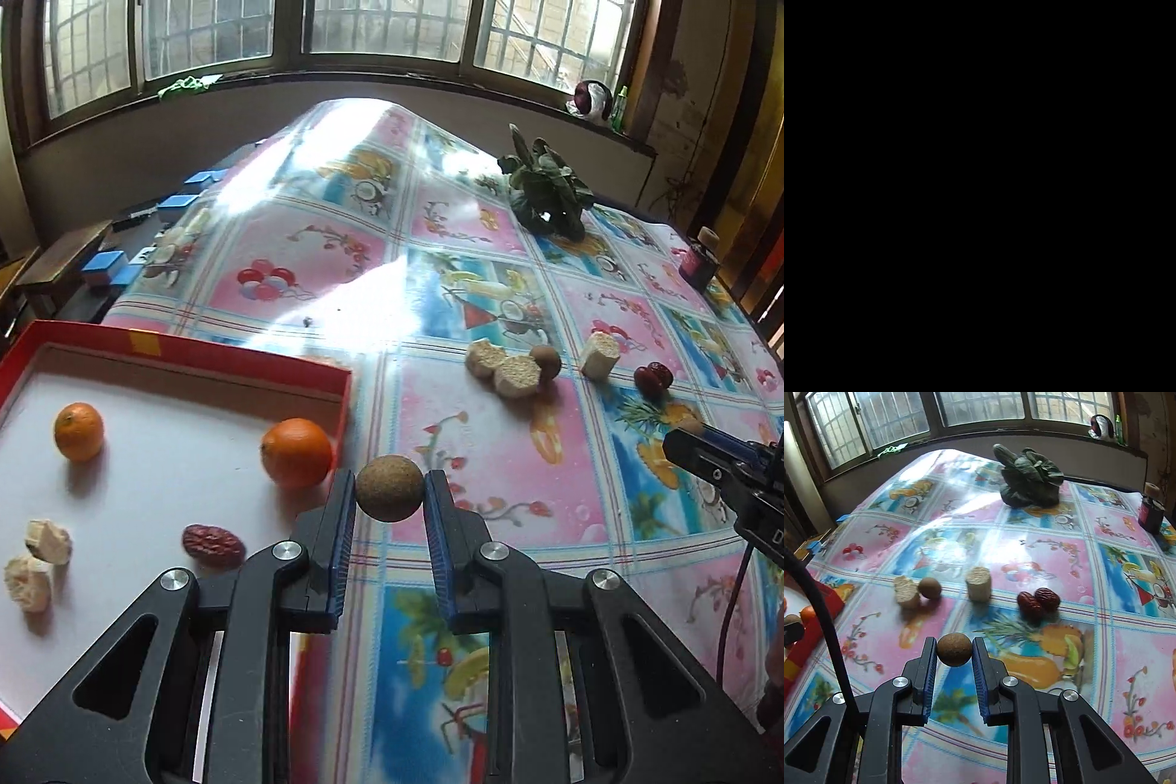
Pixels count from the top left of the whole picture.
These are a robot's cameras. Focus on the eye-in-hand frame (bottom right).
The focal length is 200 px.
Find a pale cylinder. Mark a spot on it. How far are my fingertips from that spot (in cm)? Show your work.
Where the fingertips would meet: at (952, 648), depth ≈ 12.9 cm
Pale cylinder: at (978, 584), depth ≈ 19.2 cm
Ahead = object depth - fingertip depth = 19.2 - 12.9 = 6.3 cm
Right of the fingertips ≈ 2.6 cm
Down from the fingertips ≈ -4.5 cm
Total distance = √(ahead² + right² + down²) = √(6.3² + 2.6² + (-4.5)²) = 8.2 cm
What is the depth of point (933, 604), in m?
0.222
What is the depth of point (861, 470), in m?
1.298
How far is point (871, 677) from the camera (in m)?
0.175
